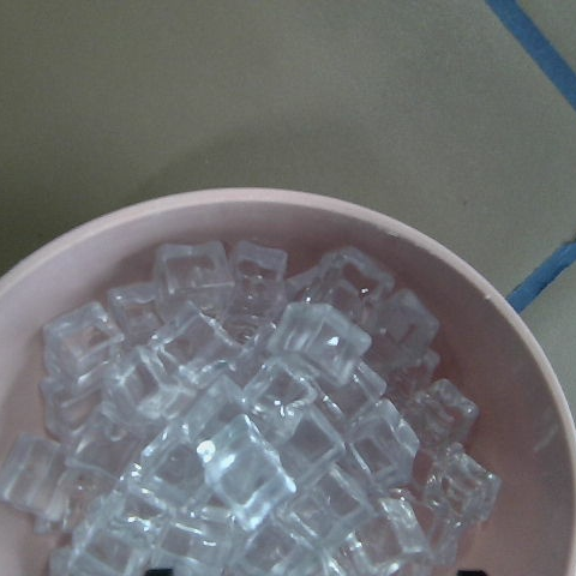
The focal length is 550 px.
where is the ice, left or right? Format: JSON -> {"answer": "left"}
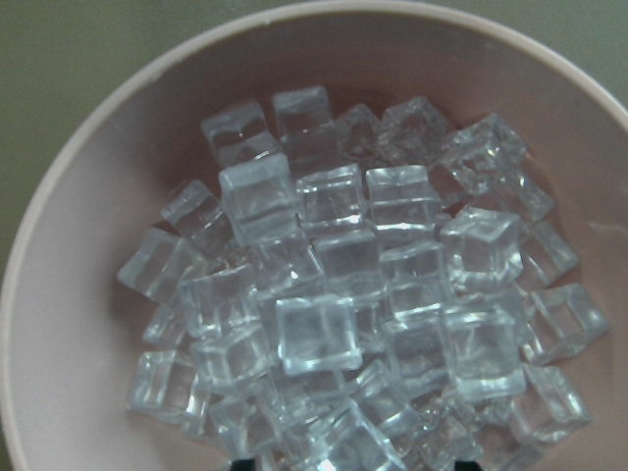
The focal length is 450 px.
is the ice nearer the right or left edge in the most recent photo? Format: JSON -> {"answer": "right"}
